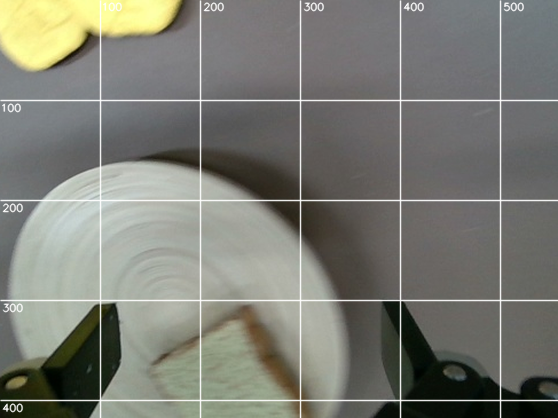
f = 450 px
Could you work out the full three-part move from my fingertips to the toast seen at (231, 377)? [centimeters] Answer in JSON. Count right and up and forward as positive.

{"right_cm": -2.8, "up_cm": -15.4, "forward_cm": 18.8}

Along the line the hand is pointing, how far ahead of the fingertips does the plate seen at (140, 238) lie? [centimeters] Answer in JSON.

{"value_cm": 21.3}

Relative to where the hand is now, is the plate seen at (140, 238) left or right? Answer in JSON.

{"value": "left"}

